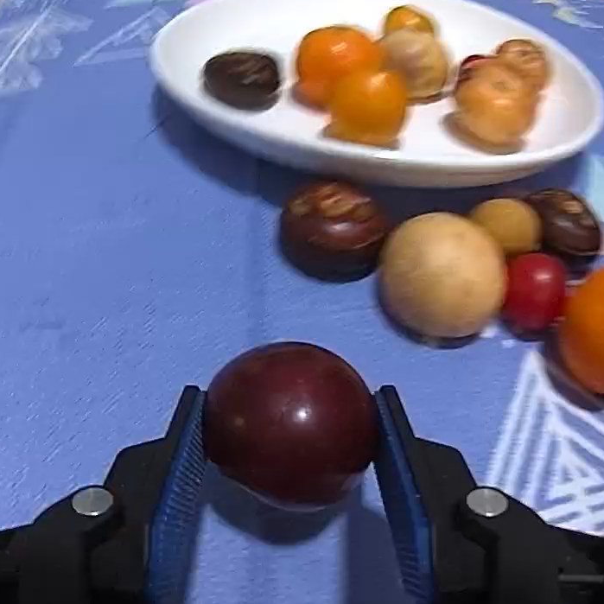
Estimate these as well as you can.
Q: Does a leftward nudge carry the tan ball away from the centre or toward the centre of the image? Answer in JSON.
A: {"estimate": "toward the centre"}
Q: Tapping the tan ball on its right side as the camera sees it: will that move the tan ball away from the dark red plum? Answer in JSON.
A: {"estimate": "no"}
Q: Rebuilding this photo as paper cutout layers, should the dark red plum be placed behind the tan ball? Answer in JSON.
A: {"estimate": "no"}
